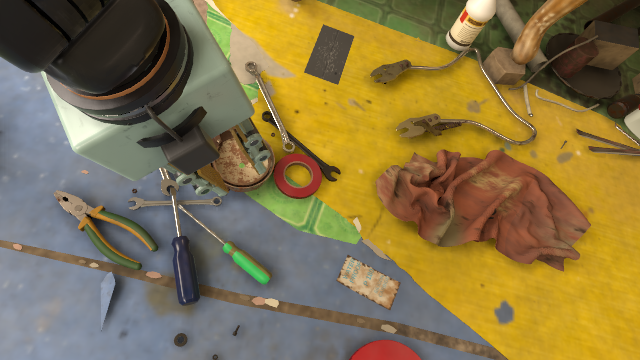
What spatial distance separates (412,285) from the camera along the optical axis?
2.169 ft

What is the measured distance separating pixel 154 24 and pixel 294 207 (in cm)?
47.4

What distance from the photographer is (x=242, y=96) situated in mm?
299

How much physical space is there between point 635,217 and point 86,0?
1.020 meters

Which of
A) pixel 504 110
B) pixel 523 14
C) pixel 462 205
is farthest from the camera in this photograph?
pixel 523 14

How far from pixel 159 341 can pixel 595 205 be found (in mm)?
862

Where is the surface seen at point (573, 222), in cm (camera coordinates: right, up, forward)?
(49.5, -8.3, 76.3)

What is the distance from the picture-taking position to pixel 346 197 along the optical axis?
2.314 feet

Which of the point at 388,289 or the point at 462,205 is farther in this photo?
the point at 462,205

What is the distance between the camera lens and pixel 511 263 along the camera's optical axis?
0.717 m

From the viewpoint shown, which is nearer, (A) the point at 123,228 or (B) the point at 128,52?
(B) the point at 128,52

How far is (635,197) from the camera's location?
848 mm

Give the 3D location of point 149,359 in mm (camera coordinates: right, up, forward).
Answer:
(-235, -247, 538)

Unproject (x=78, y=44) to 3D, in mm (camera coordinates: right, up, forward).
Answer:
(-126, 71, 204)

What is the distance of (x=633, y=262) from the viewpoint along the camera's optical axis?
0.774 meters

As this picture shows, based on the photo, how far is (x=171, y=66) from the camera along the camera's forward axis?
9.42 inches

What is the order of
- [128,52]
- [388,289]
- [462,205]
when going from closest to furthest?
1. [128,52]
2. [388,289]
3. [462,205]

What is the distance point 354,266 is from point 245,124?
348 millimetres

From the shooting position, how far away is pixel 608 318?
709 mm

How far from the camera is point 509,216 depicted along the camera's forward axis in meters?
0.755

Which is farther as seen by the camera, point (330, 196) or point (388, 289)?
point (330, 196)

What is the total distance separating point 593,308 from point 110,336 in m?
0.806

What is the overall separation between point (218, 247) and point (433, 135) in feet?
1.513
